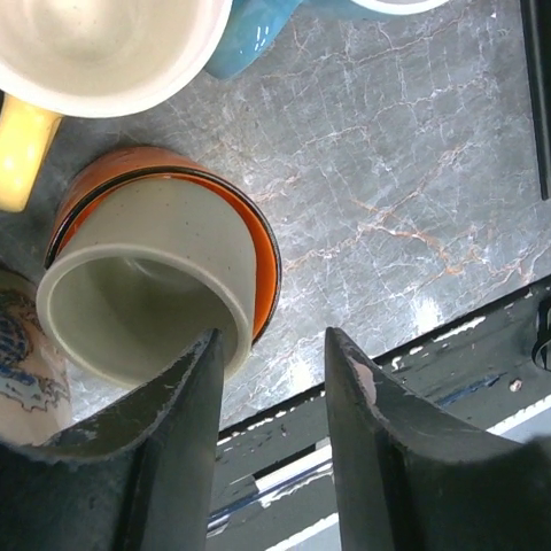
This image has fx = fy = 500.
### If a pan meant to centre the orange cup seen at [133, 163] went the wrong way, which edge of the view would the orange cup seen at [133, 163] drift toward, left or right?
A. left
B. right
A

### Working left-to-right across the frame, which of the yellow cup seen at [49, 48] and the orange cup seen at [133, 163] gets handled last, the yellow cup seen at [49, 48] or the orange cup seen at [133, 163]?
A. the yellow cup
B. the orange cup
B

